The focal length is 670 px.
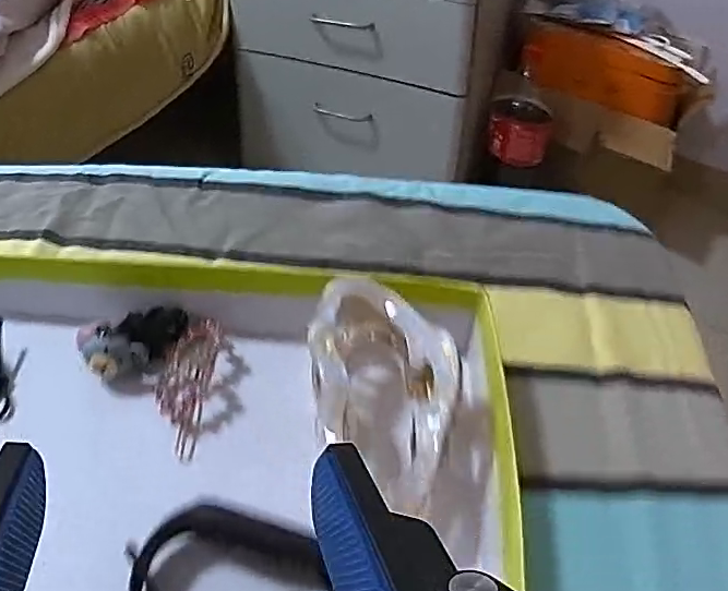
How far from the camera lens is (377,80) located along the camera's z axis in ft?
3.170

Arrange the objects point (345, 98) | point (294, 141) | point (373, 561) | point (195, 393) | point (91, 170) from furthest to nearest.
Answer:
point (294, 141), point (345, 98), point (91, 170), point (195, 393), point (373, 561)

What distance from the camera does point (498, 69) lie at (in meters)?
1.082

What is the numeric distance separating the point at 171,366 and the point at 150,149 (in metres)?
1.009

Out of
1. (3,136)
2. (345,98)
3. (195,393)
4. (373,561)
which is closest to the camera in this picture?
(373,561)

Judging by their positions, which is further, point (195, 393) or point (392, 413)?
point (195, 393)

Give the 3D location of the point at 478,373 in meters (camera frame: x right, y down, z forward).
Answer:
(0.044, 0.029, 0.252)

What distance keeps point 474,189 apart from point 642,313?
0.375 feet

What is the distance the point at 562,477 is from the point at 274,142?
0.959 metres

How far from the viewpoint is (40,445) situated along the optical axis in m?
0.217

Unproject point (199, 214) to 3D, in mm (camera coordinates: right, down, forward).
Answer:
(-80, -40, 323)

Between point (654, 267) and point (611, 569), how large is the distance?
6.67 inches

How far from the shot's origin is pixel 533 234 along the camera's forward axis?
0.333 meters

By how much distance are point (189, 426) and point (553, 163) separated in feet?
3.404

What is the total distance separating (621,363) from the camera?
10.85 inches

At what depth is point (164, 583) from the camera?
0.188 m

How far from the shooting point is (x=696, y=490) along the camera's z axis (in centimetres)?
23.2

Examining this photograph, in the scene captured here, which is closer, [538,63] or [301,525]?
[301,525]

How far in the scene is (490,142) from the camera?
3.491 feet

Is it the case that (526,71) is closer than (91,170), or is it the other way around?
(91,170)

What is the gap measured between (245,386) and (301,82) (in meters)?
0.852

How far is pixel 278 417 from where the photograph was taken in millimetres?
239

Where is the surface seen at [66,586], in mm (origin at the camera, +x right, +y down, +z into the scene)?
(-88, 93, 181)
